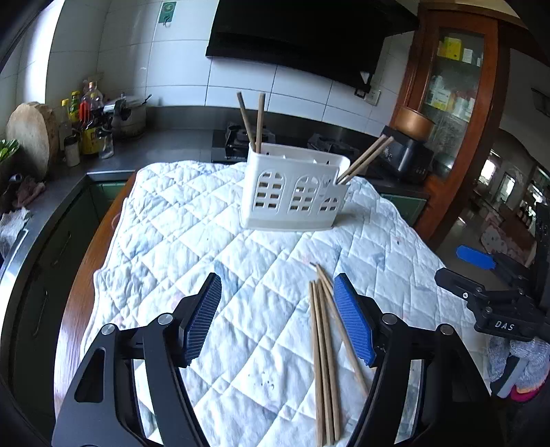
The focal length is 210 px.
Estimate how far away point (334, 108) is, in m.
1.08
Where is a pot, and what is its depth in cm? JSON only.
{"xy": [411, 123], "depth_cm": 82.8}
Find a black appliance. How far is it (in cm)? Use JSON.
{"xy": [407, 159], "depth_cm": 87.3}
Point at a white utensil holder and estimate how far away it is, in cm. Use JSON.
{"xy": [291, 191], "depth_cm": 35.2}
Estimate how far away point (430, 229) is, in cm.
99.1
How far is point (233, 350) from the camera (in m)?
0.21
